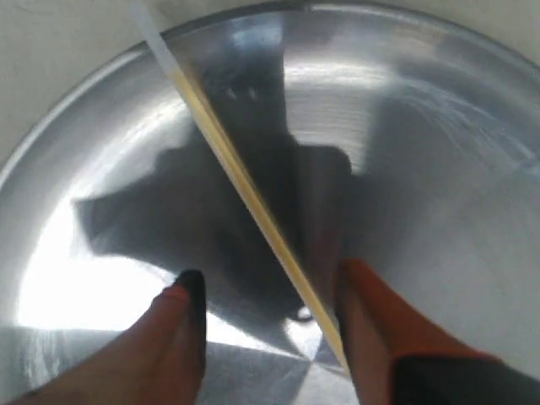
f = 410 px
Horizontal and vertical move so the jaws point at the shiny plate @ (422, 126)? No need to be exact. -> Right by 5 cm; up by 4 cm
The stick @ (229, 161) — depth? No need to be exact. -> 15 cm
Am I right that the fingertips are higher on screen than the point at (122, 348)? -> Yes
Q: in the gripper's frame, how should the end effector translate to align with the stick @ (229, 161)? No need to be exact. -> Left by 2 cm; up by 3 cm
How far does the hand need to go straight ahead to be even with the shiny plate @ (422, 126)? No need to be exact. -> 5 cm
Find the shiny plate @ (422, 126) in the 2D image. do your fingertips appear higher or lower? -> Lower
